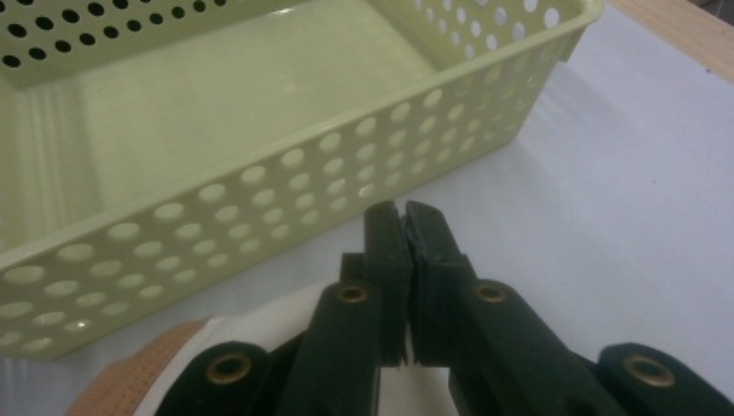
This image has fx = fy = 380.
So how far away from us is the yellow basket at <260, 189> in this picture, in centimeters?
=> Approximately 14.0 centimeters
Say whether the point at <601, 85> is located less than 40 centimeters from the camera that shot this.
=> Yes
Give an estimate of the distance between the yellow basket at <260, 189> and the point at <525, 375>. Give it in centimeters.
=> Approximately 11.2 centimeters
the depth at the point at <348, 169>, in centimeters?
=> Approximately 15.9 centimeters
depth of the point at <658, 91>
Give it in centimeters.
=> Approximately 24.3 centimeters
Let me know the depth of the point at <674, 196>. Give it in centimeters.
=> Approximately 20.3 centimeters
